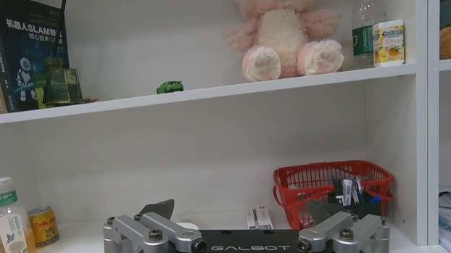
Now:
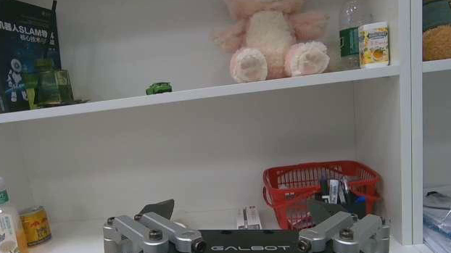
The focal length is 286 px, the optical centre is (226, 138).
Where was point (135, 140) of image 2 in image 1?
[144, 140]
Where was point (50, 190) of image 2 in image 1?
[57, 190]
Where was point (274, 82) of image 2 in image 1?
[287, 81]
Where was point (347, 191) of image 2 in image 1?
[361, 191]
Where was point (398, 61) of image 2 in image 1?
[414, 59]
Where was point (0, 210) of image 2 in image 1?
[9, 210]
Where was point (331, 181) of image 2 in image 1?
[345, 181]
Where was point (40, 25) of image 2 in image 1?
[49, 23]
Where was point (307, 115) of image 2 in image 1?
[317, 115]
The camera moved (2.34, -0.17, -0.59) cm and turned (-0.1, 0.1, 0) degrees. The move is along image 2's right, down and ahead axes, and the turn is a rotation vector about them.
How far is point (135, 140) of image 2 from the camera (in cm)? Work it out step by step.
Match in image 1: (144, 140)
Lens distortion: small
With the camera's turn undone = (144, 140) rotated by (0.1, -0.1, 0) degrees = (143, 140)
Shift in x = 143 - 135 = 8 px, too small to triangulate
Estimated depth ≈ 80.9 cm
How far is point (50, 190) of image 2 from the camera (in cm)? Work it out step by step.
Match in image 1: (57, 190)
Lens distortion: small
With the camera's turn undone = (57, 190) rotated by (0.1, -0.1, 0) degrees = (56, 190)
Shift in x = 56 - 50 = 6 px, too small to triangulate
Estimated depth ≈ 86.3 cm
